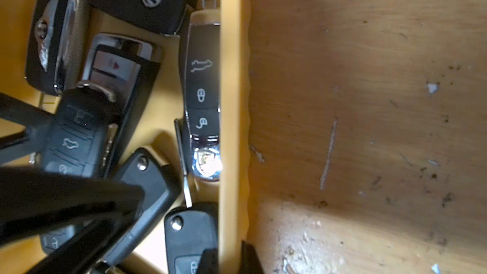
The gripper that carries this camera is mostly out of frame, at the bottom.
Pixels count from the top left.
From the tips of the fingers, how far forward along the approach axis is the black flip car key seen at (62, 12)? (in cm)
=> 9.1
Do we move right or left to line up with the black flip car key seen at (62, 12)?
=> left
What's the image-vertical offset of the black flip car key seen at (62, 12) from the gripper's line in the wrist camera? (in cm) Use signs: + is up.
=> +6.4
